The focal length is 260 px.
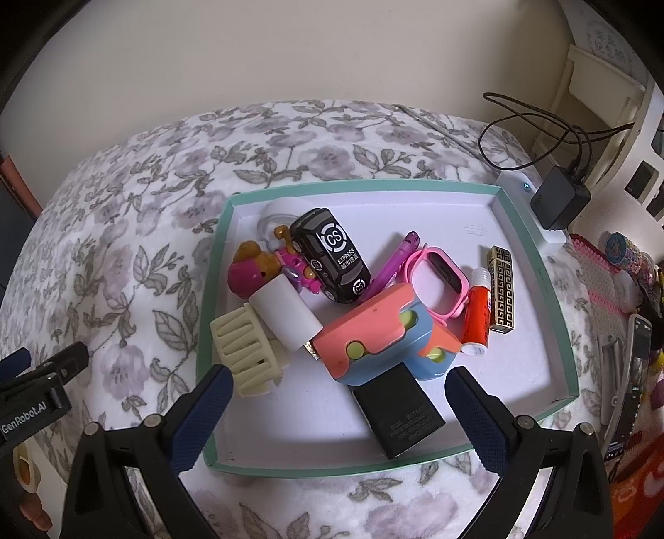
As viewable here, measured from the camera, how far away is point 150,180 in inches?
11.61

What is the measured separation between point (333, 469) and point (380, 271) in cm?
14.5

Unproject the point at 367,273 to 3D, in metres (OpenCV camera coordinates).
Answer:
(0.023, -0.014, 0.189)

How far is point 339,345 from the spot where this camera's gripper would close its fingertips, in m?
0.020

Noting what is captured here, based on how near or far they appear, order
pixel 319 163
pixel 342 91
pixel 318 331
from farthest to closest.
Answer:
pixel 342 91, pixel 319 163, pixel 318 331

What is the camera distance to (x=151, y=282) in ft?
0.710

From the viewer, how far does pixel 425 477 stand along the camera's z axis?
5.55 inches

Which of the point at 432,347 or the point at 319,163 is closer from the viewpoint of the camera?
the point at 432,347

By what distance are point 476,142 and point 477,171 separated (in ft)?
0.315

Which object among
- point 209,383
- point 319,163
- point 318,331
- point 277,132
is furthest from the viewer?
point 277,132

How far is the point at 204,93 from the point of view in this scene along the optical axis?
0.356 metres

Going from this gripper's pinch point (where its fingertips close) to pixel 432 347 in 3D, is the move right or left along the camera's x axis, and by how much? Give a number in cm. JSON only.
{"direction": "right", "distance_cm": 6.3}

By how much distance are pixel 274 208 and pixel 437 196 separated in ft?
0.549

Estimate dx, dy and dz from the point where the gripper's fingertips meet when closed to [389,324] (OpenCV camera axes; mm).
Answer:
(30, -17, 18)

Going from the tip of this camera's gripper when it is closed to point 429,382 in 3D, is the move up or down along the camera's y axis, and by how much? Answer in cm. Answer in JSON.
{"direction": "down", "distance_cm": 2.9}

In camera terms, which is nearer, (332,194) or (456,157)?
(332,194)

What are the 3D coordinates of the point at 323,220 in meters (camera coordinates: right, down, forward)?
(-0.009, -0.046, 0.161)

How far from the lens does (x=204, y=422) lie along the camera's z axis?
0.253 ft

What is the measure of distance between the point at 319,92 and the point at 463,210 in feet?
1.146

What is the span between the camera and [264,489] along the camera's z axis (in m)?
0.139

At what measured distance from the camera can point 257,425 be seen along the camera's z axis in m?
0.161

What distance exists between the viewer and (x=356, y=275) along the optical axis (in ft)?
0.598

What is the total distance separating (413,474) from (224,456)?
139 millimetres

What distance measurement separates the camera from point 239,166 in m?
0.287

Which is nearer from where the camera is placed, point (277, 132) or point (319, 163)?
point (319, 163)

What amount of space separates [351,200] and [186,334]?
0.655 feet

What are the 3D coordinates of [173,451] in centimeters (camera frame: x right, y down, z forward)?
(-4.9, 4.8, 5.4)
